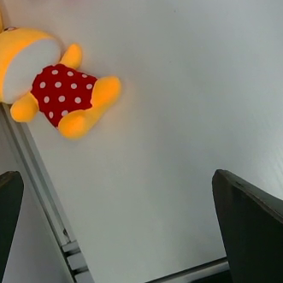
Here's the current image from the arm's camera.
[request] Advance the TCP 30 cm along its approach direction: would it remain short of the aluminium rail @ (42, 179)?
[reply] Nope.
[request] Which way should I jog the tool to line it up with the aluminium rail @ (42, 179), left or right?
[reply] left
